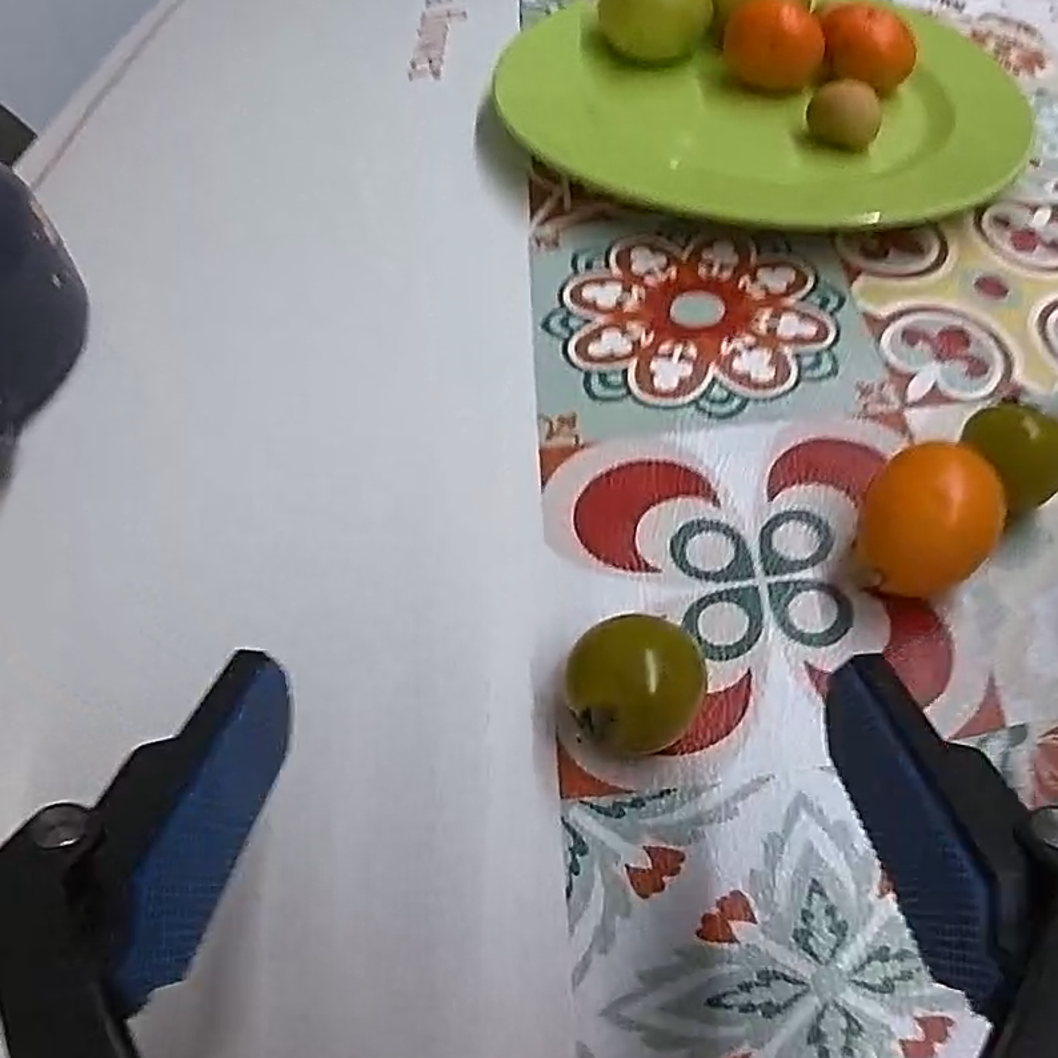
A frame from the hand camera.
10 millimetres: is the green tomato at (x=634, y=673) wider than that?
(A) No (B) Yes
B
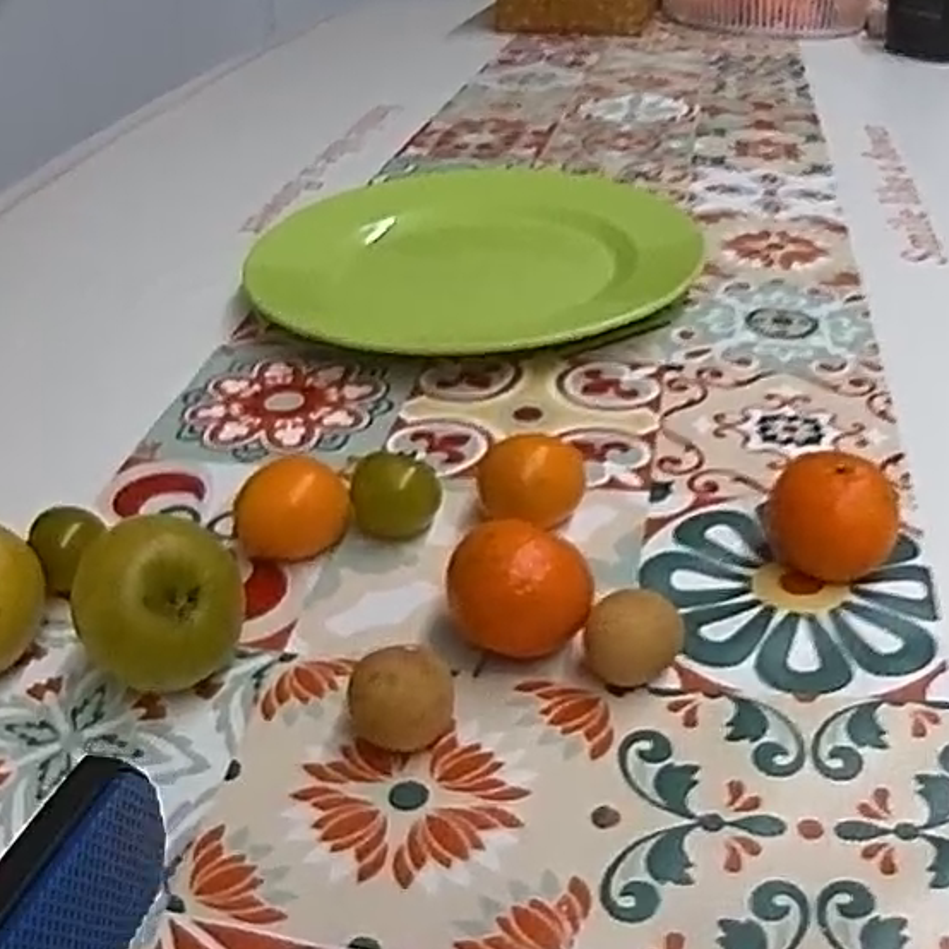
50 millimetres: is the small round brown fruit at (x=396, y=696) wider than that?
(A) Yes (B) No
B
